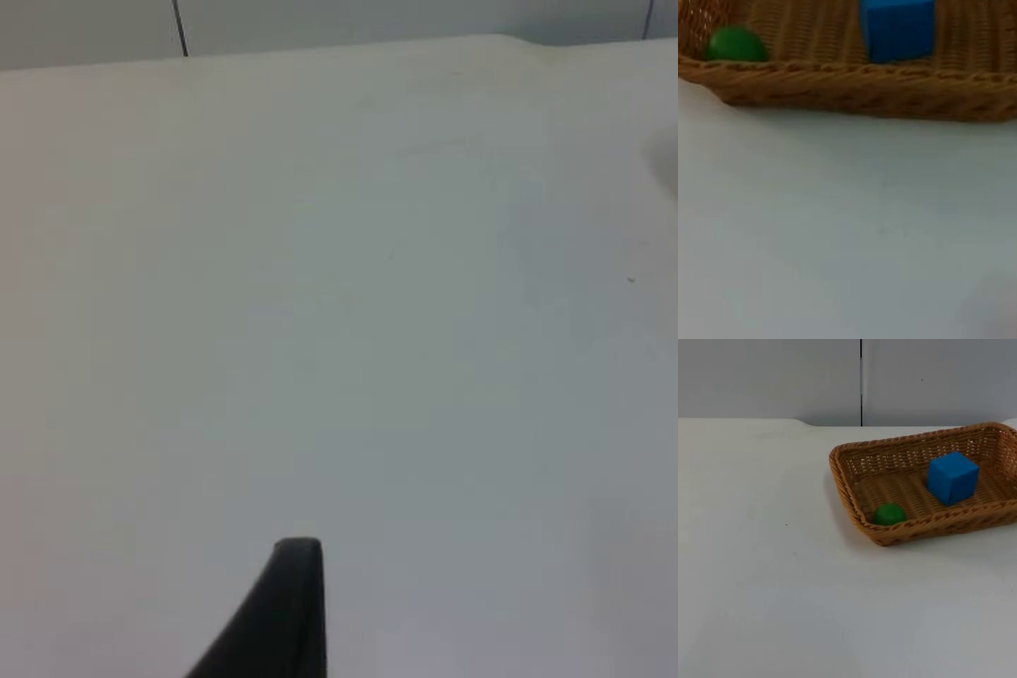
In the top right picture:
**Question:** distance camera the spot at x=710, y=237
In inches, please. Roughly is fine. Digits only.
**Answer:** 19

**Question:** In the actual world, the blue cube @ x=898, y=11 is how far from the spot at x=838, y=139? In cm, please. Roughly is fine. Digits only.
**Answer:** 10

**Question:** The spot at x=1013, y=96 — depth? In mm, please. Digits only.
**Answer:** 497

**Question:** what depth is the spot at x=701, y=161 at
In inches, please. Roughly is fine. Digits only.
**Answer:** 21

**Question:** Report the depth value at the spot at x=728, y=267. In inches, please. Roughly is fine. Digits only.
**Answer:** 18

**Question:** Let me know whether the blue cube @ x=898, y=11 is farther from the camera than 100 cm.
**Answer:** no

